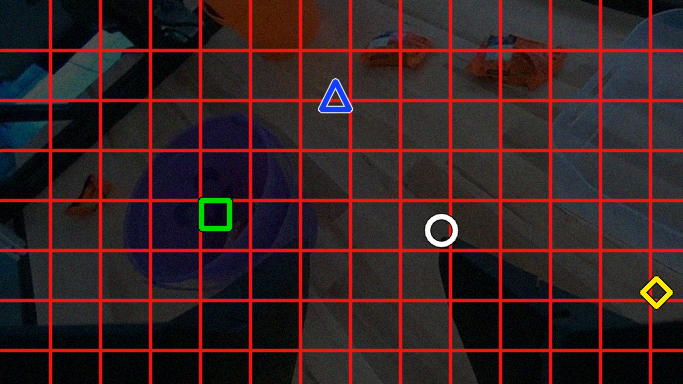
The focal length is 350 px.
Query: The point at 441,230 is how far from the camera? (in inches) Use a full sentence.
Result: The camera is separated from the point at 441,230 by 12.2 inches.
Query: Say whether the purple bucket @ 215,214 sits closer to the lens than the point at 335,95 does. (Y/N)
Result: Y
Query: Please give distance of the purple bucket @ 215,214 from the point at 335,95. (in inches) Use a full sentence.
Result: A straight line from the purple bucket @ 215,214 to the point at 335,95 would be 7.9 inches long.
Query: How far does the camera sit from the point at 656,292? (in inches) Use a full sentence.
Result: From where the picture was taken, the point at 656,292 is about 9.3 inches away.
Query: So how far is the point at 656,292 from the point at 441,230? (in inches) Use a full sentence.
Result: The vector from the point at 656,292 to the point at 441,230 has a length of 6.0 inches.
